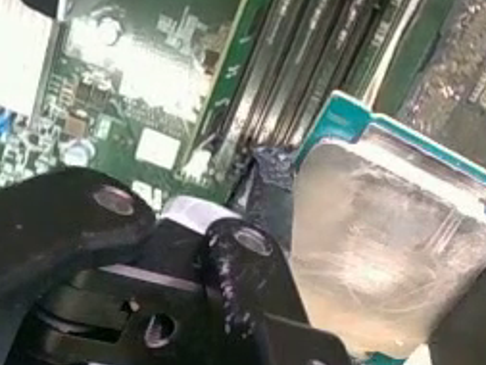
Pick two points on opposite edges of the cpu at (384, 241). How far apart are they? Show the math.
Actual size ≈ 4.0 cm
Endpoints: (293, 188), (464, 287)
Size in pixels = √((464 - 293)² + (287 - 188)²) = 198 px
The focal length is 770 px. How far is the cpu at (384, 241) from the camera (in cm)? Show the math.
Depth = focal length · actual size / size in pixels = 770 · 4.0 / 198 = 15.6 cm
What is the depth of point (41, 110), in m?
0.256
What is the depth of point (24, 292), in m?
0.084
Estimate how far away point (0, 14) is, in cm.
23.1
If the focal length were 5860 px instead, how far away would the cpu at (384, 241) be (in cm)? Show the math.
Depth = focal length · actual size / size in pixels = 5860 · 4.0 / 198 = 118.4 cm
